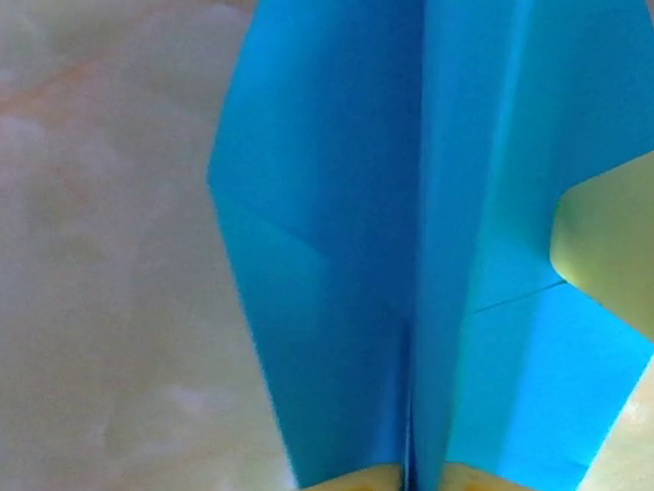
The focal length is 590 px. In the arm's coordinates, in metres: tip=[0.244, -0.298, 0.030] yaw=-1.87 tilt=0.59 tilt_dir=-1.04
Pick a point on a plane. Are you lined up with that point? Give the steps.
Plane: pixel (339, 212)
Where the gripper would land: (398, 436)
Offset right in the image ≈ -0.009 m
Offset up in the image ≈ 0.039 m
Image right, in the arm's axes = (cos(yaw), sin(yaw)) = (cos(-1.87), sin(-1.87)) = (-0.295, -0.956)
Image up, in the arm's axes = (-sin(yaw), cos(yaw)) = (0.956, -0.295)
Move = offset right × image right + offset up × image up = -0.009 × (-0.295, -0.956) + 0.039 × (0.956, -0.295) = (0.040, -0.003) m
Goal = tip + move = (0.244, -0.298) + (0.040, -0.003) = (0.284, -0.301) m
Distance to move = √(0.040² + (-0.003)²) = 0.040 m
Lined up (within 0.02 m)? 0.040 ≥ 0.02, so no
